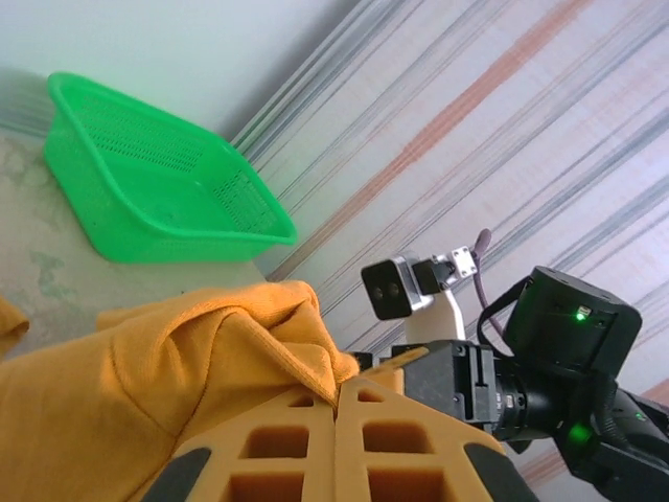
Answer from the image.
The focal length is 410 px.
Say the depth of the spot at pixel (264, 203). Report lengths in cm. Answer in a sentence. The spot at pixel (264, 203) has a depth from the camera of 75.2 cm.
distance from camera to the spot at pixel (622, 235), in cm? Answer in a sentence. The depth of the spot at pixel (622, 235) is 59.9 cm.
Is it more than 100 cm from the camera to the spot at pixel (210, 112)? no
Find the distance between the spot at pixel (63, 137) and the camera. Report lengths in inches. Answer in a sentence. Looking through the camera, the spot at pixel (63, 137) is about 18.2 in away.
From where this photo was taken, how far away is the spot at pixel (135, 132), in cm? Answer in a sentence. The spot at pixel (135, 132) has a depth from the camera of 61.2 cm.
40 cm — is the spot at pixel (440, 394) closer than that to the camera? yes
